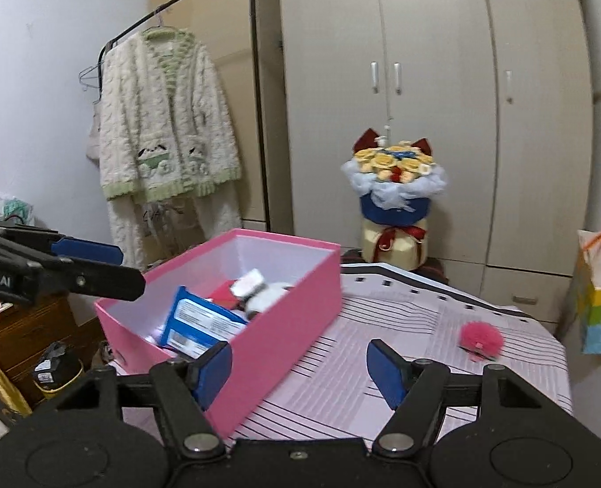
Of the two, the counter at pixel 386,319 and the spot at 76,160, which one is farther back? The spot at 76,160
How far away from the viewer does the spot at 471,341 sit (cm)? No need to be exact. 38 cm
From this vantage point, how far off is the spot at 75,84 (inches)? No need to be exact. 47 in
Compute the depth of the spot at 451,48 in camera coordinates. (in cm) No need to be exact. 81 cm
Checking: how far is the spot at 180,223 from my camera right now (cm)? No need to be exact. 159 cm
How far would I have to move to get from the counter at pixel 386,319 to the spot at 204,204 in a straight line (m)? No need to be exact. 1.08 m
